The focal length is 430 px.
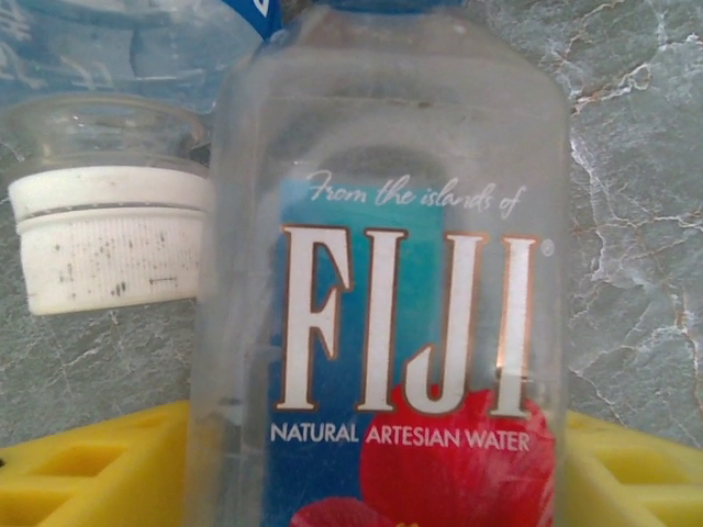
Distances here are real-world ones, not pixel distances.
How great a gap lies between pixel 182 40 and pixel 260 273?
0.086 metres

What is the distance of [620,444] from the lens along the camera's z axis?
70mm

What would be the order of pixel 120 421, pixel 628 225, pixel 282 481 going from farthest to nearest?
pixel 628 225, pixel 120 421, pixel 282 481

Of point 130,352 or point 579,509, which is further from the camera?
point 130,352

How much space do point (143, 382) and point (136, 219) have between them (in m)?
0.057

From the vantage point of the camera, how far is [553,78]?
0.109 m

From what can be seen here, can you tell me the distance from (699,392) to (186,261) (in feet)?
0.404

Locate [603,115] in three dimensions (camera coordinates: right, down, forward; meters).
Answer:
(0.065, -0.038, 0.108)

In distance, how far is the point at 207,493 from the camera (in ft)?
0.190

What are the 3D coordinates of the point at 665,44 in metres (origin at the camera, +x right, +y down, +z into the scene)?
(0.081, -0.056, 0.109)

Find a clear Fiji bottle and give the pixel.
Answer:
(385,221)

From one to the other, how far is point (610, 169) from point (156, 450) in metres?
0.119

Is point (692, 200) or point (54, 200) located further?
point (692, 200)

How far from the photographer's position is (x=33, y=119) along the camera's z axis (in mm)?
65

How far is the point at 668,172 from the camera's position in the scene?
108mm

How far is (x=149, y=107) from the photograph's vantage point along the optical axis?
71 mm

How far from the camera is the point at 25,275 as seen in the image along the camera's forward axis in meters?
0.065

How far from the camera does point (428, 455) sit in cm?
5.4
